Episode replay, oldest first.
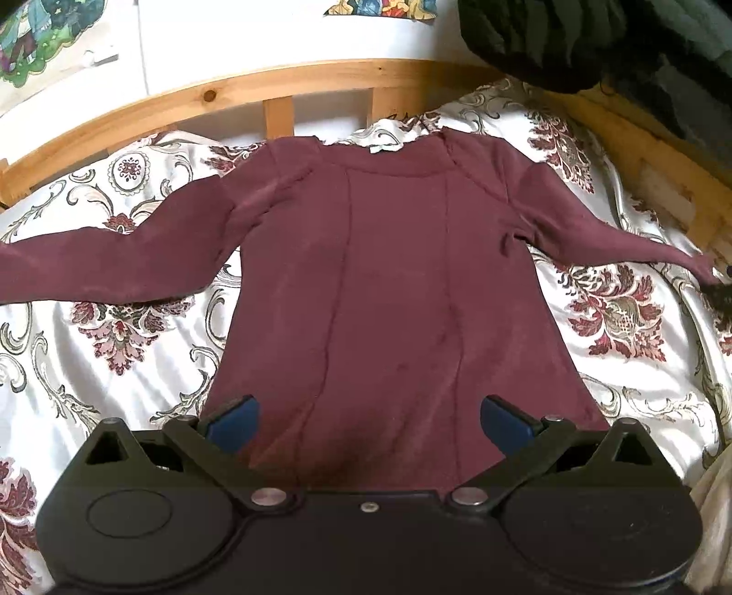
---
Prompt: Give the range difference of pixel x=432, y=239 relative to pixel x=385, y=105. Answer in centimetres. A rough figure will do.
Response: -16

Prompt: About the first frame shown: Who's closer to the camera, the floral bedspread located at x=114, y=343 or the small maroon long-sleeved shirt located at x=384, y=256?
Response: floral bedspread

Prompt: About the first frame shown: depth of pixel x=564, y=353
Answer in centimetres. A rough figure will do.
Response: 30

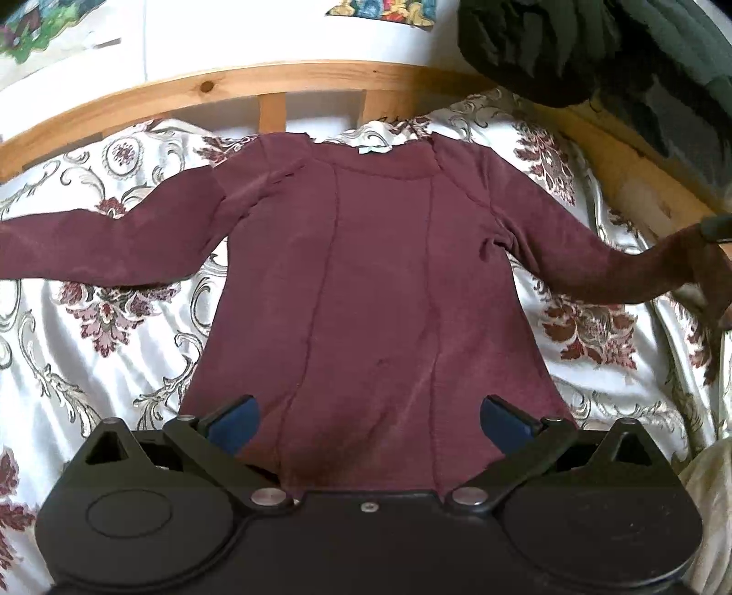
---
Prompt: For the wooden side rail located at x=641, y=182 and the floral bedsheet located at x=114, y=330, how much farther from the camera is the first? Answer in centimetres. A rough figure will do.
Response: 23

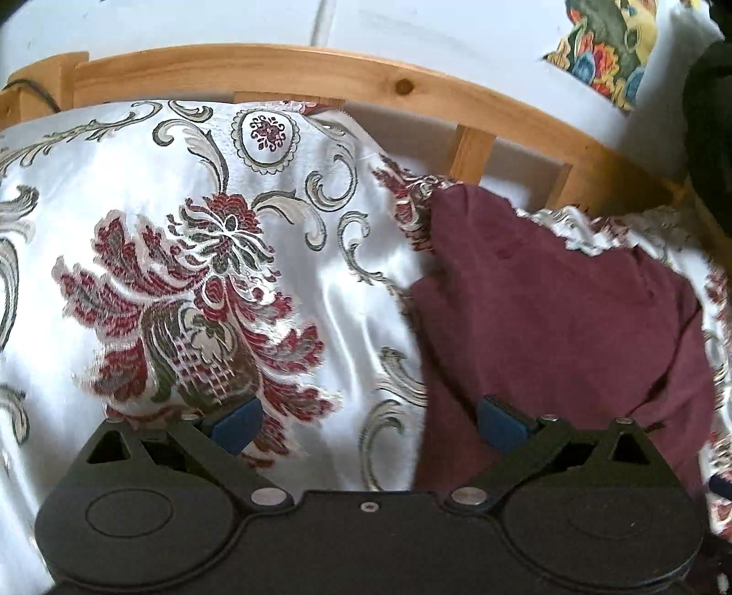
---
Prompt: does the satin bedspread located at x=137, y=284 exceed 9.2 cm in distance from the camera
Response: Yep

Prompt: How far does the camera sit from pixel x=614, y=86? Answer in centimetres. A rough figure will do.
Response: 36

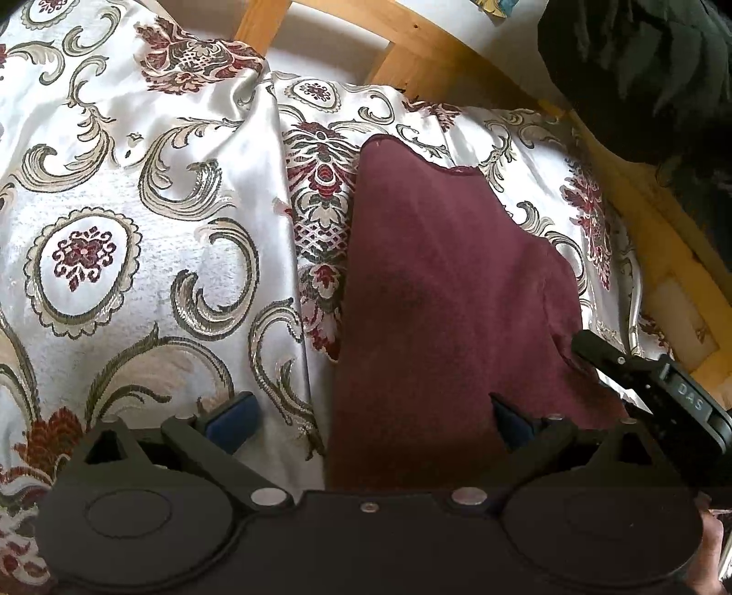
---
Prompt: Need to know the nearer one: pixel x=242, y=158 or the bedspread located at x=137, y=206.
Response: bedspread located at x=137, y=206

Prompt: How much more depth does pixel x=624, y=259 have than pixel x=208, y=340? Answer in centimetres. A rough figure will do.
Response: 25

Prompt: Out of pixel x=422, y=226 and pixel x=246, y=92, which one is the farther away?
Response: pixel x=246, y=92

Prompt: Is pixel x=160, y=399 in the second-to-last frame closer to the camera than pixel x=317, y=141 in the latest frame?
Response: Yep

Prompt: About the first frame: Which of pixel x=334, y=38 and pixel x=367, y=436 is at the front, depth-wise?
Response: pixel x=367, y=436

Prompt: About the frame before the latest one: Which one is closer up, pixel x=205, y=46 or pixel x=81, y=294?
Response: pixel x=81, y=294

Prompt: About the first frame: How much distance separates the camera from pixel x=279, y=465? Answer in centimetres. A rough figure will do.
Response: 21

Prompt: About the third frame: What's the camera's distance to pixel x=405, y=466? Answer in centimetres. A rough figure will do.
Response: 16

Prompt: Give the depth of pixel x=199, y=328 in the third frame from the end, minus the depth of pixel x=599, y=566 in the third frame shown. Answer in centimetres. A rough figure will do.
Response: 24

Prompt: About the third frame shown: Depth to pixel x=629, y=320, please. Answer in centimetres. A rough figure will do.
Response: 27

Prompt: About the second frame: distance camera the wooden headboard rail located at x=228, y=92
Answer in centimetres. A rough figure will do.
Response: 41

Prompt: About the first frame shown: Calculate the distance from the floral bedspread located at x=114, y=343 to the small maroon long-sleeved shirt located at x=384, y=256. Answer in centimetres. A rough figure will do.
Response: 28

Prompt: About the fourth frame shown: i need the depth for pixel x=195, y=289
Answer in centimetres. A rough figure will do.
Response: 14

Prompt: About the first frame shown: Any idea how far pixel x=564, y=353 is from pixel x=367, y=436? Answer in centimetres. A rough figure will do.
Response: 21

